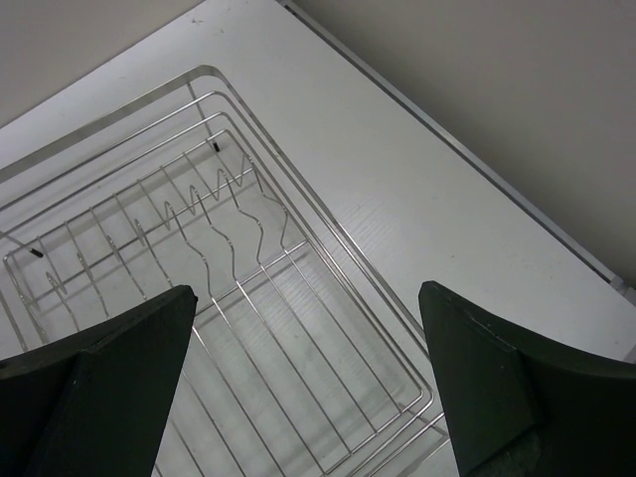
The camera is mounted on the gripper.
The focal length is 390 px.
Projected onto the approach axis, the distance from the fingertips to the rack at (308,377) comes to 7 cm.
